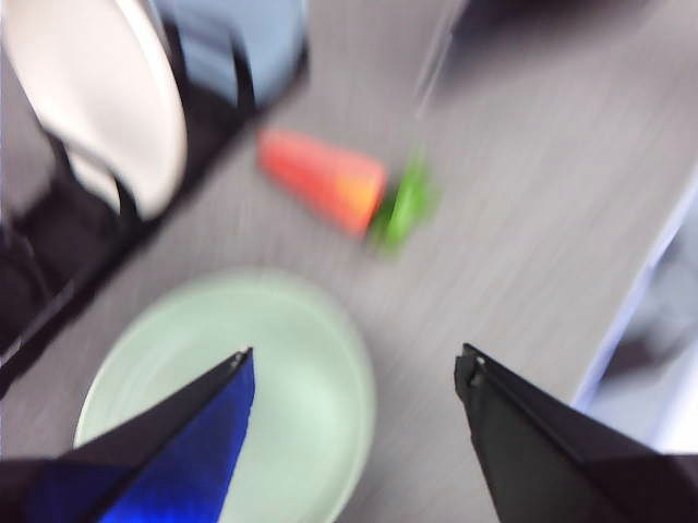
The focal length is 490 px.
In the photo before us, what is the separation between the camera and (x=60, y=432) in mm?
367

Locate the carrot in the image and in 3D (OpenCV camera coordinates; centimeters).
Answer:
[328,187], at (-2.4, -6.3, 41.8)

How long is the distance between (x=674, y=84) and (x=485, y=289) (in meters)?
0.26

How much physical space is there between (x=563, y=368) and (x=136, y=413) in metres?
0.30

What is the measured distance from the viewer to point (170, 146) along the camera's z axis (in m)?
0.38

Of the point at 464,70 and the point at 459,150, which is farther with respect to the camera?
the point at 464,70

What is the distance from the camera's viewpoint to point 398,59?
499 millimetres

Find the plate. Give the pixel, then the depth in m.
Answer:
[290, 393], 0.356 m

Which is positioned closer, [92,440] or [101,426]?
[92,440]

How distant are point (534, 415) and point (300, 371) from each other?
11.28 inches

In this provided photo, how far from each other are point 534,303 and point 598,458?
0.31 metres

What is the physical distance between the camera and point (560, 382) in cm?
34.3

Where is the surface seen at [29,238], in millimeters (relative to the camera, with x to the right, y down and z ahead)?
(-280, -21, 427)

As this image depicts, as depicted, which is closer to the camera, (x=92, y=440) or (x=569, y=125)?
(x=92, y=440)

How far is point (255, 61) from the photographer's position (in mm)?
462

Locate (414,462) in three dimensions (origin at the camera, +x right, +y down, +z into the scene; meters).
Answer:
(0.038, 0.133, 0.330)

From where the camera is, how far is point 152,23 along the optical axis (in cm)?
32.9

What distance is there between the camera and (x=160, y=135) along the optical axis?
384 millimetres

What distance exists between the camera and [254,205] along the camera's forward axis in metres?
0.44
